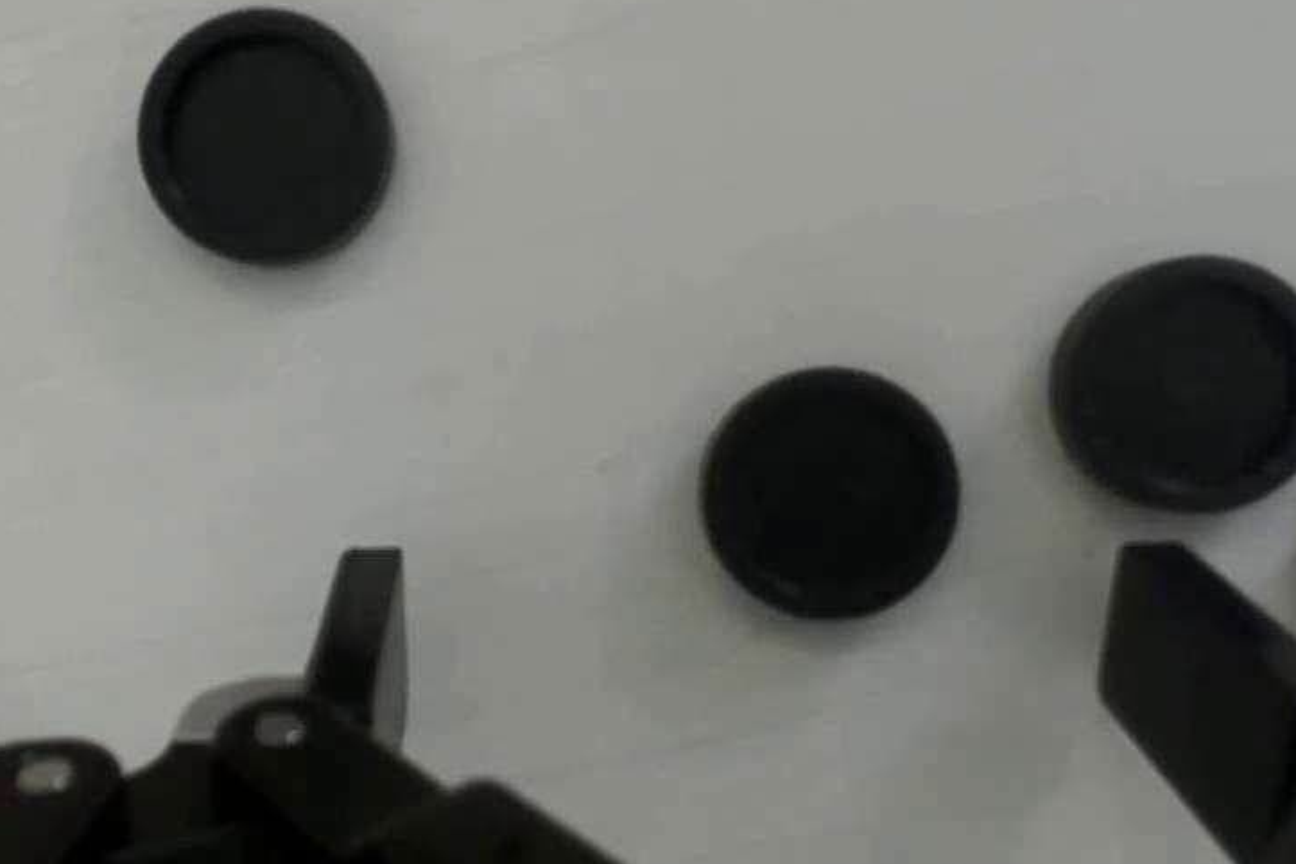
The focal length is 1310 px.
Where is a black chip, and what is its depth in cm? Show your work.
Position in the image: (830, 497)
Opposite edges: (703, 493), (958, 493)
Size in the image = 958 - 703 = 255 px
Physical size ≈ 3.0 cm
Distance from the camera = focal length × physical size / size in the image = 1310 × 3.0 / 255 = 15.4 cm
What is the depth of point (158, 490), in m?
0.170
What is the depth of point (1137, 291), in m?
0.155
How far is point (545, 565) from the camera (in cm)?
16.7
